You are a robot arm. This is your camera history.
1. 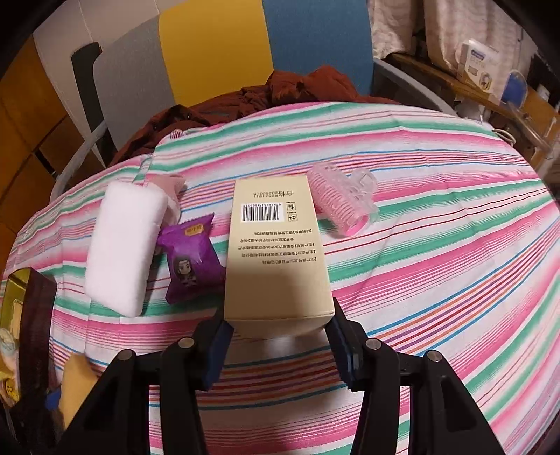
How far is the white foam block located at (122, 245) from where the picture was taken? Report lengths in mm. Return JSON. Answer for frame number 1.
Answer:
{"value_mm": 120}
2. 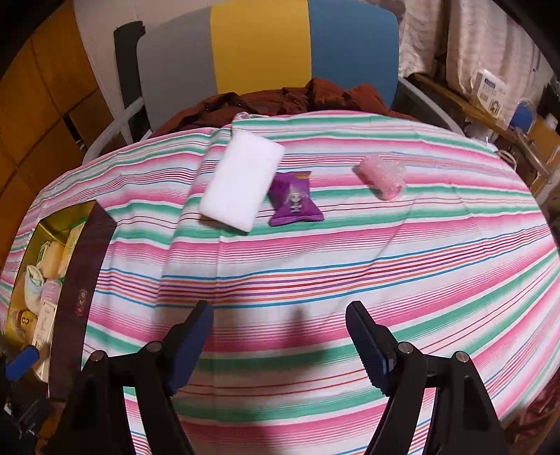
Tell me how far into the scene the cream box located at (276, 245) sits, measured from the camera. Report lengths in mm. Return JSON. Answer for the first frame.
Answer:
{"value_mm": 106}
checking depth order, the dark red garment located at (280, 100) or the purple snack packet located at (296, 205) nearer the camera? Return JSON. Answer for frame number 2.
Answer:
{"value": "purple snack packet"}
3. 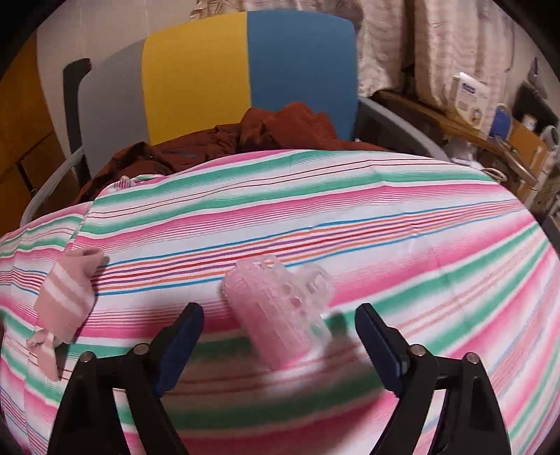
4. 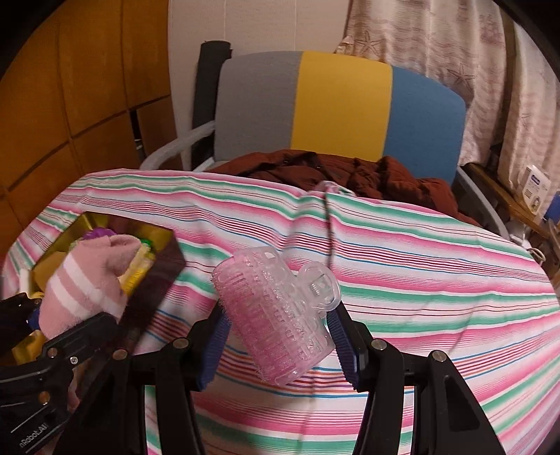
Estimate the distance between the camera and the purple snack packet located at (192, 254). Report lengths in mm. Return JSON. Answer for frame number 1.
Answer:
{"value_mm": 139}
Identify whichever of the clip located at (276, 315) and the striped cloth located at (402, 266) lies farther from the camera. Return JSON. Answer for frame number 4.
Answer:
{"value": "striped cloth"}
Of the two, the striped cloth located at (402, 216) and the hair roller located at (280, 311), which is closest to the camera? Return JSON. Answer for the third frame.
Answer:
{"value": "hair roller"}
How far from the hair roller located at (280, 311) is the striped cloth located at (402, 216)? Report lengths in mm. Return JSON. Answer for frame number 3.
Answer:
{"value_mm": 156}
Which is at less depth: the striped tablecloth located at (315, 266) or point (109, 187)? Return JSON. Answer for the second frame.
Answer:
{"value": "striped tablecloth located at (315, 266)"}
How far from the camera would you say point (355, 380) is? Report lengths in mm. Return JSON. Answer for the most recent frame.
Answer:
{"value_mm": 67}
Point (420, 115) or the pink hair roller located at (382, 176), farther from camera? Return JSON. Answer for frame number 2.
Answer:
{"value": "point (420, 115)"}
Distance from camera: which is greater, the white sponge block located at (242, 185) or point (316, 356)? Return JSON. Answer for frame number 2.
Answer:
{"value": "white sponge block located at (242, 185)"}
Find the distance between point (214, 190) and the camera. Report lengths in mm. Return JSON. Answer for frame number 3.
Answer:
{"value_mm": 208}
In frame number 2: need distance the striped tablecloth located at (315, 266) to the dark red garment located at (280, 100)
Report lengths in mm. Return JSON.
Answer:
{"value_mm": 669}
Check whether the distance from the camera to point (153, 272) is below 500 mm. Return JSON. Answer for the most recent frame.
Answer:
{"value": true}
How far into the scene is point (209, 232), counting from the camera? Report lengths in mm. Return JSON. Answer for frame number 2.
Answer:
{"value_mm": 225}
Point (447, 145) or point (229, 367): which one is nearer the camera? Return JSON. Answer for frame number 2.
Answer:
{"value": "point (229, 367)"}
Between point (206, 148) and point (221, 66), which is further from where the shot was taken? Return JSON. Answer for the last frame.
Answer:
{"value": "point (206, 148)"}
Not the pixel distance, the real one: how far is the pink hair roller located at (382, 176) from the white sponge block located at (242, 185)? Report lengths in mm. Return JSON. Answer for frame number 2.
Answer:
{"value_mm": 168}
